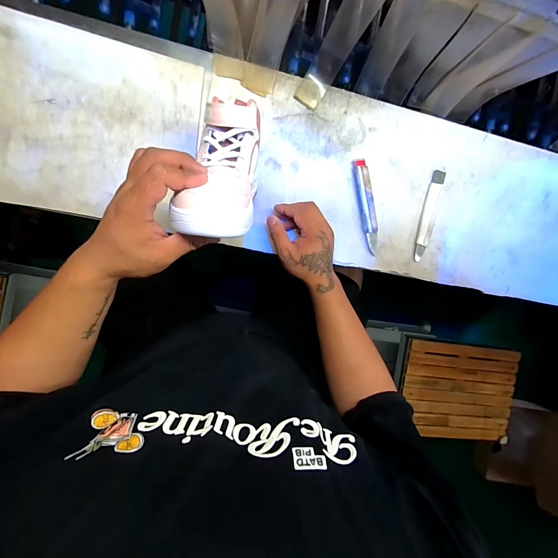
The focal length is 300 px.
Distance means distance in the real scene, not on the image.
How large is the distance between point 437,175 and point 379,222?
136 millimetres

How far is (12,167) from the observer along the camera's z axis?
1.493 feet

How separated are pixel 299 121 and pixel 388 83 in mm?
174

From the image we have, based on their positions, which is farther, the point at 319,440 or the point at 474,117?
the point at 474,117

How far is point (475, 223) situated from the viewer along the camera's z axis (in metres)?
0.581

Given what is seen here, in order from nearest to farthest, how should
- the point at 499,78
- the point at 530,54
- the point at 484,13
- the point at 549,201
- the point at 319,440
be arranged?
the point at 319,440 → the point at 484,13 → the point at 530,54 → the point at 499,78 → the point at 549,201

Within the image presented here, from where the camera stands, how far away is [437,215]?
557 mm

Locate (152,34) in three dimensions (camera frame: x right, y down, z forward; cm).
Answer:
(-21.7, -42.0, 52.0)

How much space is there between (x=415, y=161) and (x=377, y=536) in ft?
1.803

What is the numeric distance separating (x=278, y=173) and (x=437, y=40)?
282 millimetres

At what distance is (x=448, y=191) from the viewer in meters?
0.565

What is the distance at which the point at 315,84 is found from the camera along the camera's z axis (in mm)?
510

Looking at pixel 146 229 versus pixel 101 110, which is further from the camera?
pixel 101 110

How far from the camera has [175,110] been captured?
0.484 metres

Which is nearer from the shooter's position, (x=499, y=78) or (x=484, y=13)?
(x=484, y=13)

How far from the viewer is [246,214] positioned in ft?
1.056

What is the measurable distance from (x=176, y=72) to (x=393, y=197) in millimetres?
417

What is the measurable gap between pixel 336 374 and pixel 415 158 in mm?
408

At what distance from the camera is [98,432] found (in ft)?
0.829

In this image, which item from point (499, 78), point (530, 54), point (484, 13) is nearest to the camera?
point (484, 13)

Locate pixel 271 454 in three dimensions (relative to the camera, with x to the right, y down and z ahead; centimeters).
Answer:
(-0.6, 15.2, 26.3)

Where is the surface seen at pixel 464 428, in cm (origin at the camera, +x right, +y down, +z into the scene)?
(54.0, 43.6, 88.3)

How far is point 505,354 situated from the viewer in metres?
0.877
